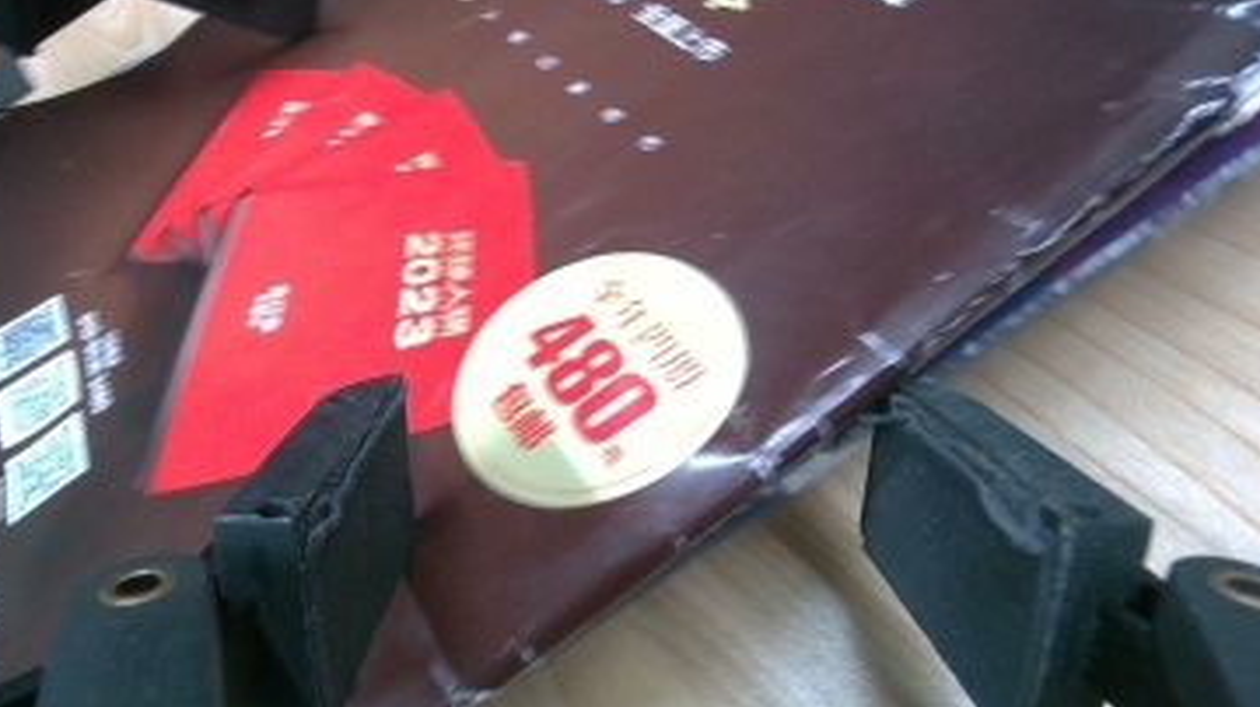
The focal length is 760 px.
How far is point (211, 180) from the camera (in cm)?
16.9
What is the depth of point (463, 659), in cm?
9.8
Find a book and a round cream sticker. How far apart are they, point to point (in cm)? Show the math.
Book: at (817, 141), depth ≈ 12.5 cm
Round cream sticker: at (607, 358), depth ≈ 11.5 cm
Difference across the image ≈ 5.0 cm
Depth difference = 12.5 - 11.5 = 1.0 cm
Straight-line distance = √(difference across the image² + depth difference²) = √(5.0² + 1.0²) = 5.1 cm
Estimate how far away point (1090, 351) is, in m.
0.131
